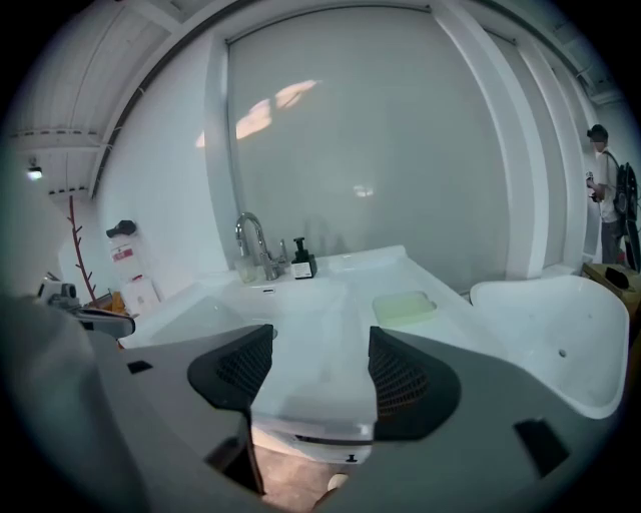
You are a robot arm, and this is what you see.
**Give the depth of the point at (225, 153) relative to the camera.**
65.7 centimeters.

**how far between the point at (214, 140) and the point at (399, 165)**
91.2 centimeters.

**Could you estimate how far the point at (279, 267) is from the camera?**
54.7 centimeters.

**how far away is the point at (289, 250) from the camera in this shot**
74.6 centimeters.

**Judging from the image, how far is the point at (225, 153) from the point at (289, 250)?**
65.3 centimeters.

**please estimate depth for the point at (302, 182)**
65.3 centimeters.

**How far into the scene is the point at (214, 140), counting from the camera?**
57.4 centimeters.

